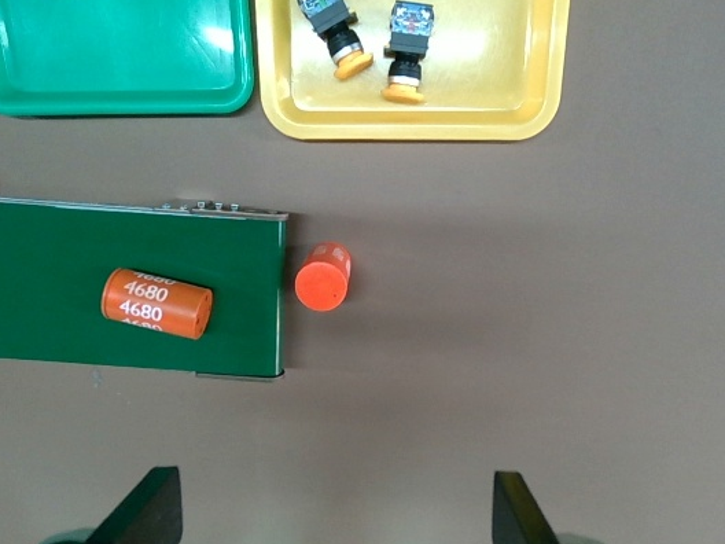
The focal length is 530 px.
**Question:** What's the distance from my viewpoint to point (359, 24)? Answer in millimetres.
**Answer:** 484

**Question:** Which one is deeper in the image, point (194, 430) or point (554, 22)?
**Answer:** point (194, 430)

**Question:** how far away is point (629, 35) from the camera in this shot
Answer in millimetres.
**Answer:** 477

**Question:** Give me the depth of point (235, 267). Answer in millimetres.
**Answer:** 478

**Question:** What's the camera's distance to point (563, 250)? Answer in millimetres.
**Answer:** 531

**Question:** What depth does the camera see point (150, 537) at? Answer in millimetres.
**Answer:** 128

